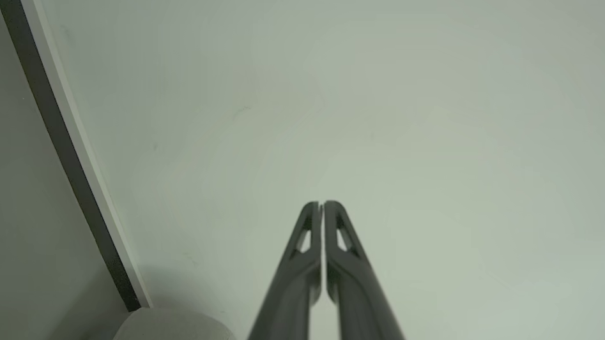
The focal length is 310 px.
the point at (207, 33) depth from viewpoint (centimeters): 51.8
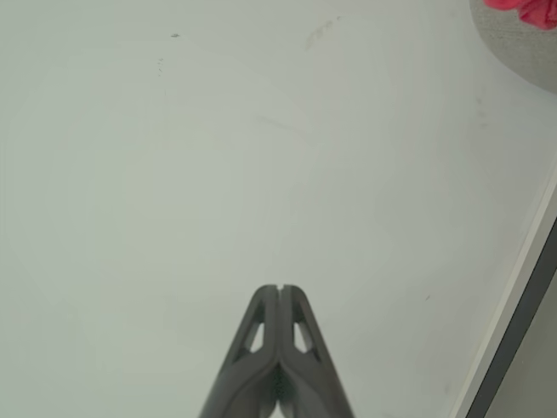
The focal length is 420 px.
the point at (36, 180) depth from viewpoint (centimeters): 57.0
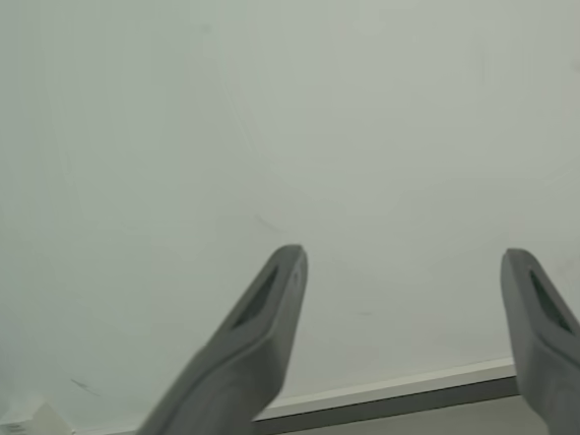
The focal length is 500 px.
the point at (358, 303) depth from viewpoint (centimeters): 69.7
